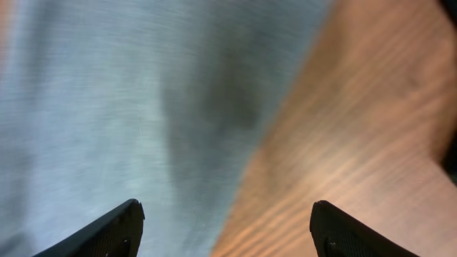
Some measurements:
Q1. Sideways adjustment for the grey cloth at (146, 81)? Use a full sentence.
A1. Lining my fingers up with the grey cloth at (146, 81) takes a sideways move of 4.9 centimeters left.

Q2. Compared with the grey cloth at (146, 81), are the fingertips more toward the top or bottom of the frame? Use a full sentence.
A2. The fingertips are closer to the bottom edge than the grey cloth at (146, 81).

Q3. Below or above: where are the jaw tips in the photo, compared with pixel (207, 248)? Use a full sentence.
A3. In the photo, the jaw tips are above pixel (207, 248).

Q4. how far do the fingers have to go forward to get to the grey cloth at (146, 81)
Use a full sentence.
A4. Measured along the approach axis, the fingertips are short of the grey cloth at (146, 81) by 6.8 centimeters.

